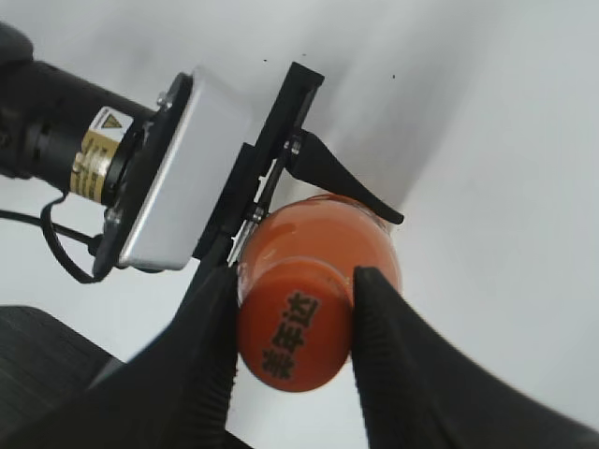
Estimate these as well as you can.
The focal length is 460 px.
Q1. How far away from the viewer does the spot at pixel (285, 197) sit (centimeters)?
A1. about 34.5 cm

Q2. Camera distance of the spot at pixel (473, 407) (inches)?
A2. about 2.5 in

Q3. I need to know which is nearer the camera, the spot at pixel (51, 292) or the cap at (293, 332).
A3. the cap at (293, 332)

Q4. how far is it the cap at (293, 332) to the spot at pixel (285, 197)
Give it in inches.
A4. about 9.4 in

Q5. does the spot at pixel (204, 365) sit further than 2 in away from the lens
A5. yes

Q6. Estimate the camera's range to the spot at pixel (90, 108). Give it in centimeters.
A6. about 22.1 cm

